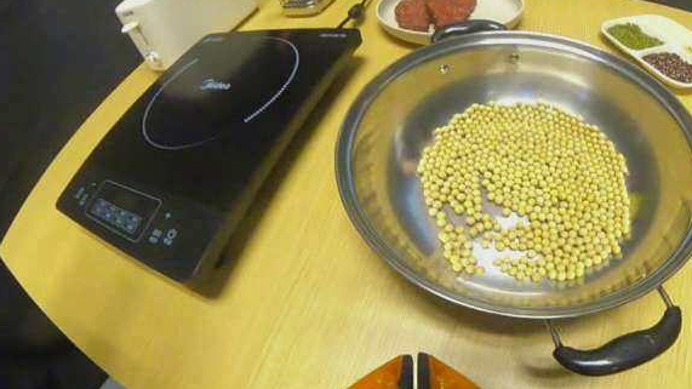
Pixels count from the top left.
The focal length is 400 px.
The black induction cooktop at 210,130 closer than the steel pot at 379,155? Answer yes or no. No.
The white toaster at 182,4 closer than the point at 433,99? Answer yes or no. No.
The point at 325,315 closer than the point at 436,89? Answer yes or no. Yes.
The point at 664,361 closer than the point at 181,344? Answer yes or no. Yes.
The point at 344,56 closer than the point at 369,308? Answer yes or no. No.
